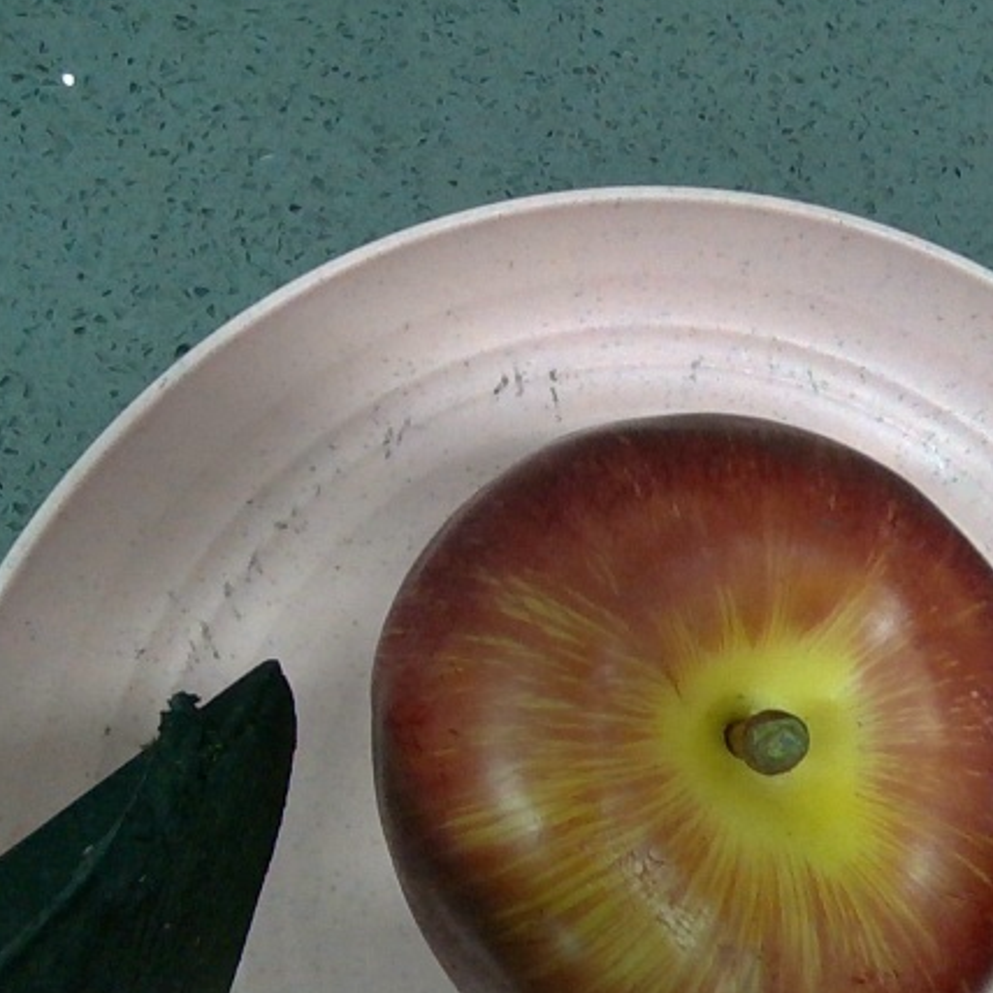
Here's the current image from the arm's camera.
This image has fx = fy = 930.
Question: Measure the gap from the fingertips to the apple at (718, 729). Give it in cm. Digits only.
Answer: 1.5

